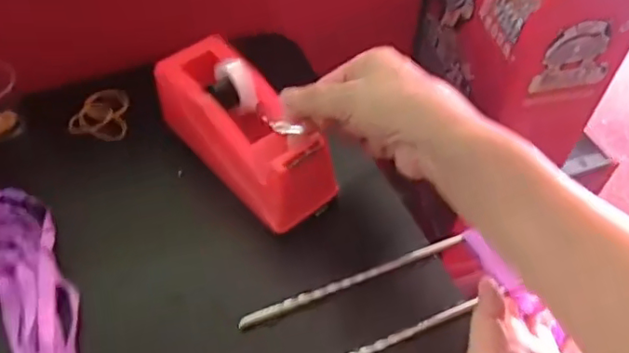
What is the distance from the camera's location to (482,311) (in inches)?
13.14

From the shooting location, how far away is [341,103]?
0.357 meters

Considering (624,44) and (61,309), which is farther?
(624,44)

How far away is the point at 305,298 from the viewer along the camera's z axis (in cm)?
38.8

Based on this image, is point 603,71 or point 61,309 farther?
point 603,71

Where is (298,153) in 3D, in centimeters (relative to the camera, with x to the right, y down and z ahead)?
(-1.1, -1.5, 38.8)

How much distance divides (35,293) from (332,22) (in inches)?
14.74

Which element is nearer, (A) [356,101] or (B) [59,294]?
(A) [356,101]

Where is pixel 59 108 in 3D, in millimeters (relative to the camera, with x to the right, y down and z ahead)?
(-228, -61, 526)

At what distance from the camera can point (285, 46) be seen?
0.556m

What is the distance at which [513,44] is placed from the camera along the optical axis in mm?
501

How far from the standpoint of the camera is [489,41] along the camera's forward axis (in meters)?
0.533

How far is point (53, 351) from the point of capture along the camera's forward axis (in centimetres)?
36.7

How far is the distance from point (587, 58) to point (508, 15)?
7.6 cm

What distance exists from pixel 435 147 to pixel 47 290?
26.6cm

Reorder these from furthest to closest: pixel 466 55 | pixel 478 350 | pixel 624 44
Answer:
1. pixel 466 55
2. pixel 624 44
3. pixel 478 350

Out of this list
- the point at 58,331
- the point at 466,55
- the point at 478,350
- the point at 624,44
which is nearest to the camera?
the point at 478,350

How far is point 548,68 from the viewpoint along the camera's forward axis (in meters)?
0.505

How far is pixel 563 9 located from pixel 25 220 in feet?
1.428

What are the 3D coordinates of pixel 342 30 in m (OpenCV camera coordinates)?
(0.029, -0.149, 0.600)

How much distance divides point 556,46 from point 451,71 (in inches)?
5.89

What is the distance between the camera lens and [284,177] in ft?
1.276
